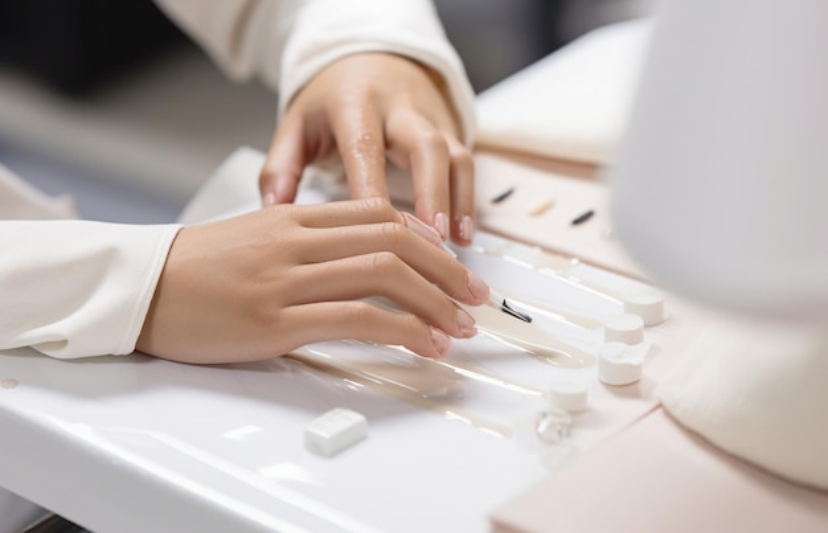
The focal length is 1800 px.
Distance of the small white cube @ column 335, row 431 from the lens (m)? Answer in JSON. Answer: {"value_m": 0.825}
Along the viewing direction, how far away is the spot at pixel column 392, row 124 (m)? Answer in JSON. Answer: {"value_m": 1.049}
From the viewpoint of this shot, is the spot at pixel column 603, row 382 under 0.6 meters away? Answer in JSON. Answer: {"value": false}
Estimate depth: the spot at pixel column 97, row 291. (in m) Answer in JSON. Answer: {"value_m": 0.895}
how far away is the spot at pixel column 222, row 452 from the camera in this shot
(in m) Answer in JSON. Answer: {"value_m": 0.826}
